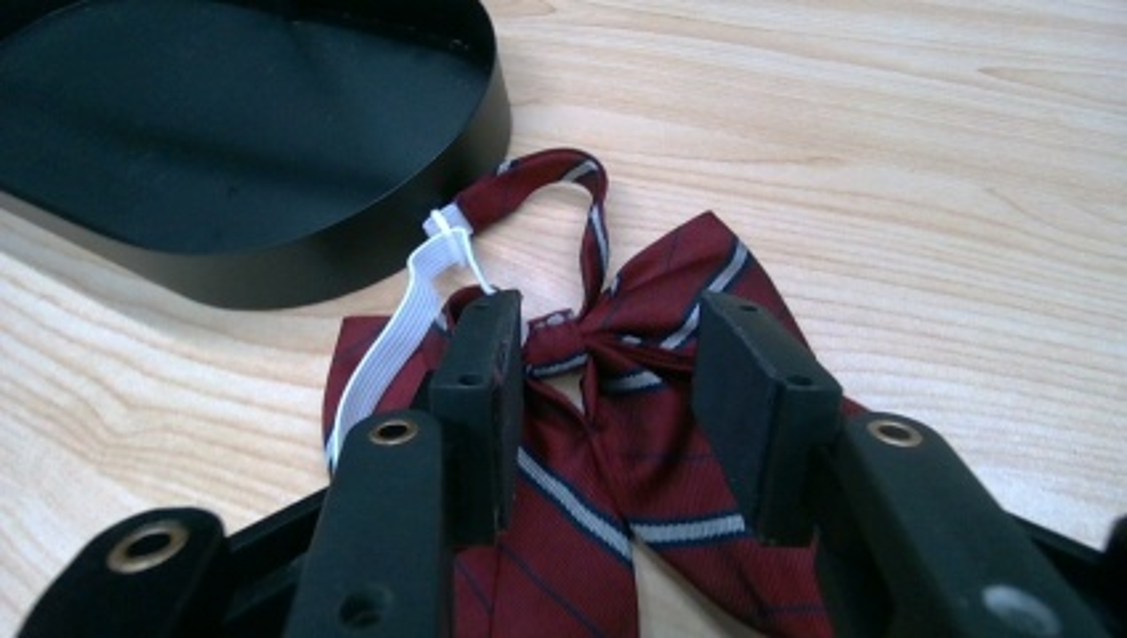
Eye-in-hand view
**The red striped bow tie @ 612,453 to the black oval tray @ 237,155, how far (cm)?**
~19.1 centimetres

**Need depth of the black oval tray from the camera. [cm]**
~22.7 centimetres

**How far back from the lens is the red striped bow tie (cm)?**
~14.3 centimetres

